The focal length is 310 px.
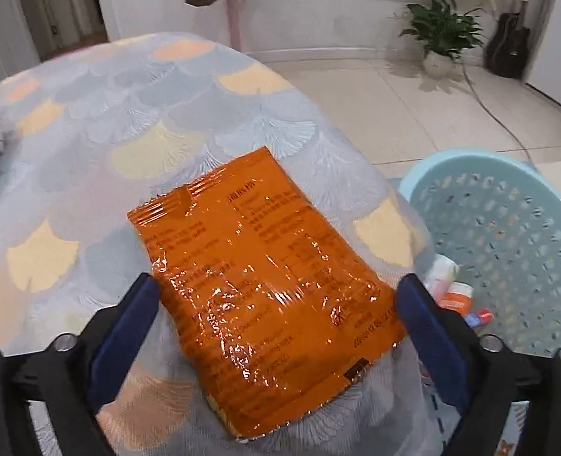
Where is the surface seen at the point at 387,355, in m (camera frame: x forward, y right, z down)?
(0.108, 0.041, 0.050)

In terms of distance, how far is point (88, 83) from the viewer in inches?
8.45

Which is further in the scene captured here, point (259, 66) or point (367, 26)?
point (367, 26)

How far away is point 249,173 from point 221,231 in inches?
1.26

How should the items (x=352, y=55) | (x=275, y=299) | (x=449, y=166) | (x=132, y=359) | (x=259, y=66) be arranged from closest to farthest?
1. (x=132, y=359)
2. (x=275, y=299)
3. (x=259, y=66)
4. (x=449, y=166)
5. (x=352, y=55)

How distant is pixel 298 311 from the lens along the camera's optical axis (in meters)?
0.109

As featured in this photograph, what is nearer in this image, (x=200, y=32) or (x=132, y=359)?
(x=132, y=359)

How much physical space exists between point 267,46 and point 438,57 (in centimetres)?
99.2

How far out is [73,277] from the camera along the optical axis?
0.126 m

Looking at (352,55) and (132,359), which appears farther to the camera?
(352,55)

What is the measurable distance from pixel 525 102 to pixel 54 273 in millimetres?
2422

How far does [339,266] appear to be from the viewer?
0.119 meters

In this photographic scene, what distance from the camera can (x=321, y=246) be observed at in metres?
0.123

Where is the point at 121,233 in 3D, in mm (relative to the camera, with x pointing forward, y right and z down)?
(138, -77, 4)

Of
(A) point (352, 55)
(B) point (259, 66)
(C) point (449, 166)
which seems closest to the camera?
(B) point (259, 66)

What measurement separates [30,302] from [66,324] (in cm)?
2.9

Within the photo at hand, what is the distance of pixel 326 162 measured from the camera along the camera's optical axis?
0.155m

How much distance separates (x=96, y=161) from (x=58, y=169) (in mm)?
32

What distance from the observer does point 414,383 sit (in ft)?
0.343

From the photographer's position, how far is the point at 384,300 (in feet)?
0.376

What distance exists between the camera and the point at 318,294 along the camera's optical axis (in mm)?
112

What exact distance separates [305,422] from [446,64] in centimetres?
193.6

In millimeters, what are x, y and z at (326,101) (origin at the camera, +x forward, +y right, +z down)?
(1388, 221, -598)
